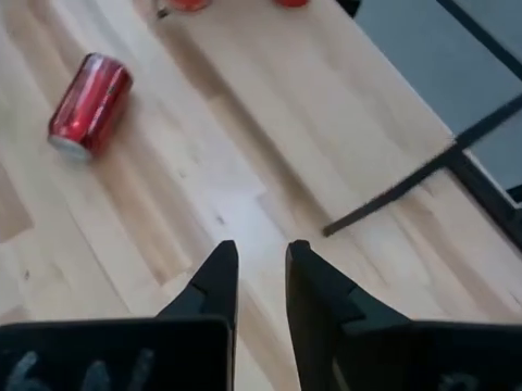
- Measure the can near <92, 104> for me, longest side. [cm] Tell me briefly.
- Measured along its longest side, the can near <92, 104> is about 12.9 centimeters.
